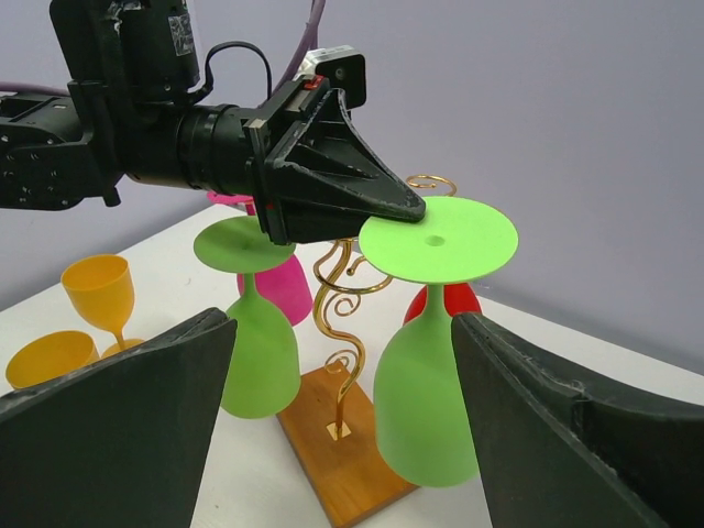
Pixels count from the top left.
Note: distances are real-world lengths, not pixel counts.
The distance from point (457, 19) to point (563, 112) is 21.3 centimetres.
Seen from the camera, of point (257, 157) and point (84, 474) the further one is point (257, 157).
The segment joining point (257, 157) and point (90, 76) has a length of 11.6 centimetres.
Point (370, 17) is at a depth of 71.8 centimetres.
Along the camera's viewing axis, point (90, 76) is 24.8 centimetres out.
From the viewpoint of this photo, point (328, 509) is 48.0 centimetres away.
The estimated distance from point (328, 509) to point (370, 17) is 72.9 centimetres.
